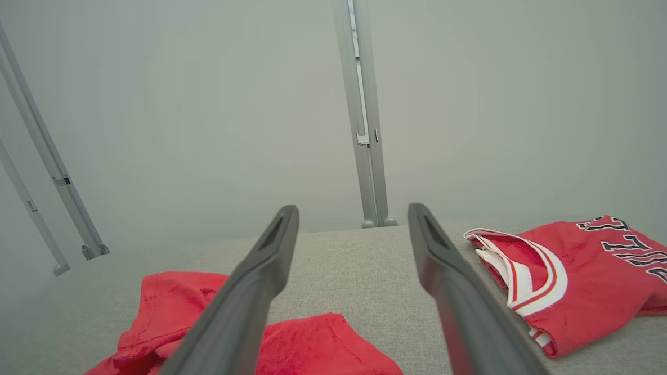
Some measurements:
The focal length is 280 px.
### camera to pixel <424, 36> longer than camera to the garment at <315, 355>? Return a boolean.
true

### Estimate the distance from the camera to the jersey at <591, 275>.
26.5 cm

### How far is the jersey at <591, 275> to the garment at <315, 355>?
28.9 cm

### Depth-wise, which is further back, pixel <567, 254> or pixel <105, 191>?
pixel <105, 191>

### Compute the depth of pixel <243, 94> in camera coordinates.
74.5 cm

